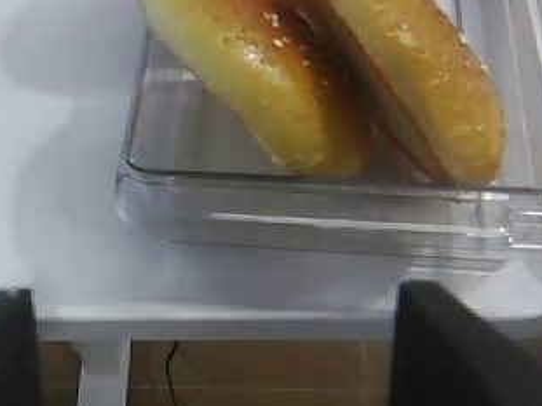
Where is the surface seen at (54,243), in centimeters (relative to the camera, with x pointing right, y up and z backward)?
(-7.5, -1.4, -29.4)

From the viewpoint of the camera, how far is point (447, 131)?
0.238m

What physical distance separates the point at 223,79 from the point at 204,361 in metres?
0.924

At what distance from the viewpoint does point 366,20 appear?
236 mm

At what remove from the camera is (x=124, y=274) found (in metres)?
0.287

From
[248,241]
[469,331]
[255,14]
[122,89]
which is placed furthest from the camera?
[122,89]

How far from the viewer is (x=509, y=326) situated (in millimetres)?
288

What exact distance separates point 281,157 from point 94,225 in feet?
0.289

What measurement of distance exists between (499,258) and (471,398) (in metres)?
0.197

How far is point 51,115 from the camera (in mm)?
325

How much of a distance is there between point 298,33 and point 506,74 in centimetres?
11.8

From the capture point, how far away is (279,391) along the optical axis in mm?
1106

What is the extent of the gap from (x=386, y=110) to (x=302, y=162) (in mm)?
32

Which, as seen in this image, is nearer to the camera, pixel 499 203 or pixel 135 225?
pixel 499 203

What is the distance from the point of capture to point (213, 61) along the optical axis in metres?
0.236

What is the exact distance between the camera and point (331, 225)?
0.259 m

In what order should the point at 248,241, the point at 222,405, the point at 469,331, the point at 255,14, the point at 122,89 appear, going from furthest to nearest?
the point at 222,405 > the point at 122,89 > the point at 248,241 > the point at 255,14 > the point at 469,331

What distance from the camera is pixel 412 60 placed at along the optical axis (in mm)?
234

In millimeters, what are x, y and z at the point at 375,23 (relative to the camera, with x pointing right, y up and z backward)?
(28, 49, -235)

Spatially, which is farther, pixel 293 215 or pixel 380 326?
pixel 380 326

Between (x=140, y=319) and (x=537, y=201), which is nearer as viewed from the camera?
(x=537, y=201)

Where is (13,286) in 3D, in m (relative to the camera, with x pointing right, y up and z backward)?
(-0.087, -0.028, -0.285)

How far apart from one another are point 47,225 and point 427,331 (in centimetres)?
21.5
